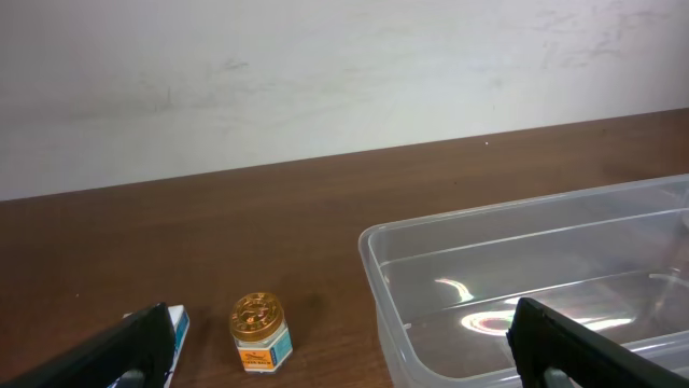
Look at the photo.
Prompt: wrist camera: gripper needs up or down to point at the small gold-lidded jar @ column 259, row 330? Reply in plain English.
Response: Pointing the TCP at the small gold-lidded jar @ column 259, row 330 means moving it in the image down.

Prompt: how much do we shift the wrist sideways to center the fingers on the small gold-lidded jar @ column 259, row 330
No need to be exact. Reply in plain English.
Response: The sideways correction needed to align the end effector with the small gold-lidded jar @ column 259, row 330 is 6 centimetres to the left.

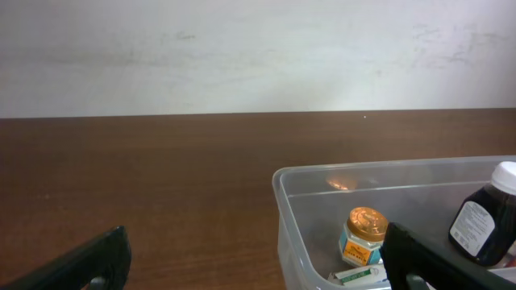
Prompt: how much do we shift the wrist sideways to center the fingers on the small gold-lidded jar @ column 364, row 229
No need to be exact. Reply in plain English.
Response: The sideways correction needed to align the end effector with the small gold-lidded jar @ column 364, row 229 is 10 centimetres to the right.

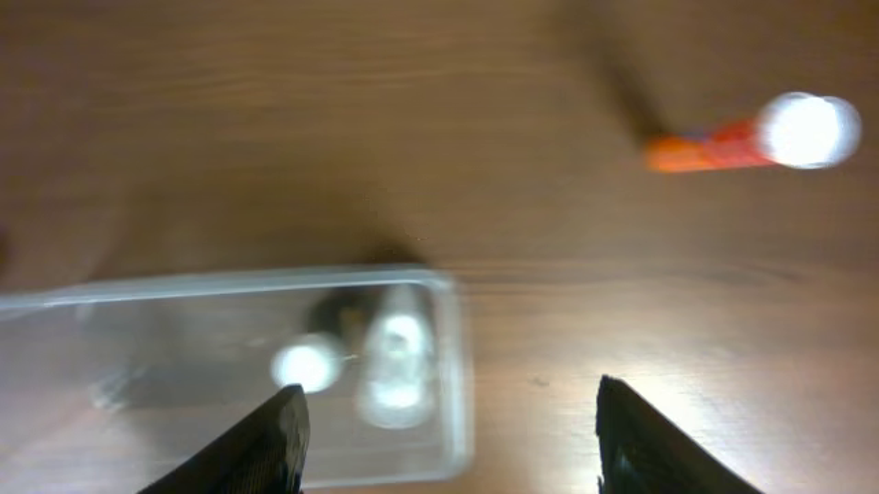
Prompt: how much do we shift the wrist sideways to center the fingers on the white cap @ column 306, row 362
No need to be exact. Reply in plain English.
Response: The sideways correction needed to align the end effector with the white cap @ column 306, row 362 is 7 centimetres to the left.

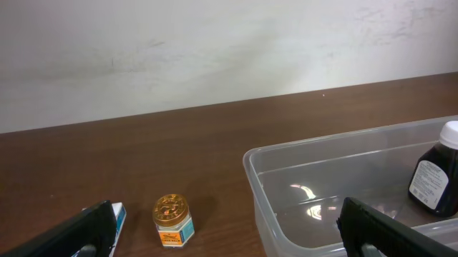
Prompt: how much do we shift the wrist sideways to center the fingers on the small gold-lidded jar @ column 172, row 218
No need to be exact. Reply in plain English.
Response: The sideways correction needed to align the end effector with the small gold-lidded jar @ column 172, row 218 is 6 centimetres to the left.

